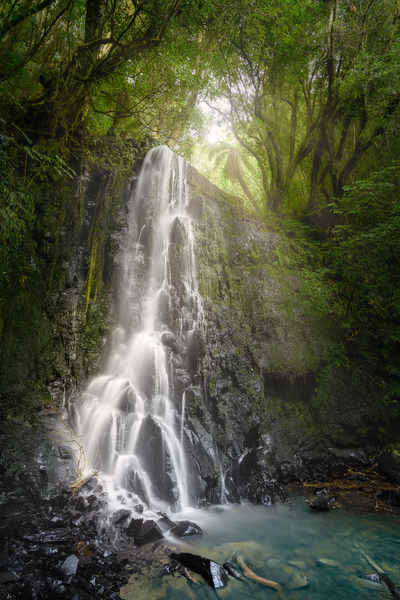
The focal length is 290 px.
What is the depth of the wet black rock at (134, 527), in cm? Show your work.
Opposite edges: (140, 518), (130, 536)
Physical span: about 32.2 cm
Apparent span = sqrt((140 - 130)^2 + (536 - 518)^2) = 21 px
Depth = focal length * physical span / apparent span = 290 * 32.2 / 21 = 444.7 cm
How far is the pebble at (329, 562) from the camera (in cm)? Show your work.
Opposite edges: (317, 560), (339, 564)
Physical span: about 35.0 cm
Apparent span = sqrt((339 - 317)^2 + (564 - 560)^2) = 22 px
Depth = focal length * physical span / apparent span = 290 * 35.0 / 22 = 461.4 cm
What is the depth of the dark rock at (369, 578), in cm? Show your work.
Opposite edges: (359, 575), (380, 580)
Physical span: about 30.8 cm
Apparent span = sqrt((380 - 359)^2 + (580 - 575)^2) = 22 px
Depth = focal length * physical span / apparent span = 290 * 30.8 / 22 = 406.0 cm
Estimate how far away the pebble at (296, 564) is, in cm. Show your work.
Opposite edges: (288, 560), (305, 568)
Physical span: about 28.7 cm
Apparent span = sqrt((305 - 288)^2 + (568 - 560)^2) = 19 px
Depth = focal length * physical span / apparent span = 290 * 28.7 / 19 = 438.1 cm
